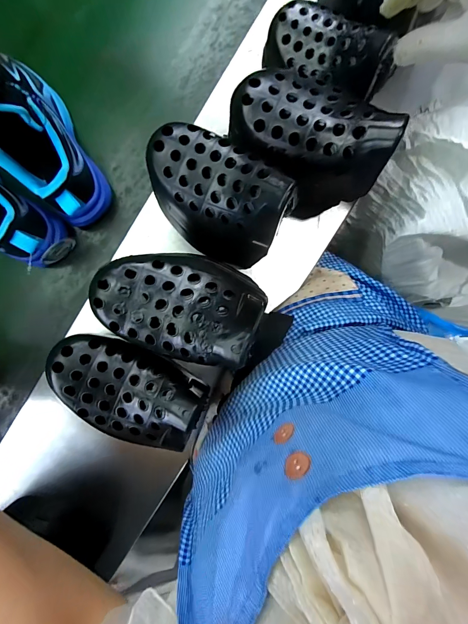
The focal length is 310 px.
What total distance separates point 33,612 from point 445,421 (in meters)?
0.388

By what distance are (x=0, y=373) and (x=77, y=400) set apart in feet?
0.877

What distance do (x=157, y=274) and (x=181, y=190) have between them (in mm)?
103

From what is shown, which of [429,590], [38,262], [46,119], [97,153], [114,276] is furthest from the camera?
[97,153]

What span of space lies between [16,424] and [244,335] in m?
0.411

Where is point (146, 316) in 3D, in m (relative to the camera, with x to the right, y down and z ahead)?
(-0.072, 0.003, 0.244)

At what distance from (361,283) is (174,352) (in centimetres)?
30.3

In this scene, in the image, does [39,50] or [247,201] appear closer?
[247,201]

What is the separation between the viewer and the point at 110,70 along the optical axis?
42.9 cm

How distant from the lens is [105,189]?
1.293ft

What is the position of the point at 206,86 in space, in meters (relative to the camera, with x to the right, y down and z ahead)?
(-0.040, -0.307, 0.413)

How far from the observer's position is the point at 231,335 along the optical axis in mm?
223

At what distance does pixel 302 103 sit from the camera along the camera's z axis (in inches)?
10.91

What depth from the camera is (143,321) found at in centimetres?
24.4

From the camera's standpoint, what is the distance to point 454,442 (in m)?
0.162

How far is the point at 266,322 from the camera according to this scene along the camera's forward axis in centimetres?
40.0

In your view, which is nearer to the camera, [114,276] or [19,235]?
[114,276]

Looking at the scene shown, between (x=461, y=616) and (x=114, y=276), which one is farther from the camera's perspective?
(x=114, y=276)

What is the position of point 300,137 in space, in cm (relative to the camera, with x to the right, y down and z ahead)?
(5.7, -15.7, 27.9)

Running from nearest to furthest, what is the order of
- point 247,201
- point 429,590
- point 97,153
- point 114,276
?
point 429,590 → point 114,276 → point 247,201 → point 97,153

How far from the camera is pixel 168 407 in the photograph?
0.250 metres

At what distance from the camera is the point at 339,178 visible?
1.023ft

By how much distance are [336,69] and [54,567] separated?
23.45 inches
